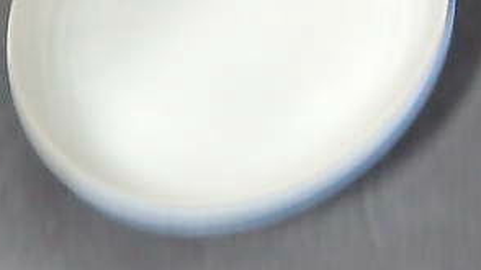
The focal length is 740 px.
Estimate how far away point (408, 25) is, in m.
0.308
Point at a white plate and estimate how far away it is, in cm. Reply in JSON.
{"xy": [234, 2], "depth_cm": 35.8}
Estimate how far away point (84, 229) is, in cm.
36.2
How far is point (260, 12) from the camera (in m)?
0.350
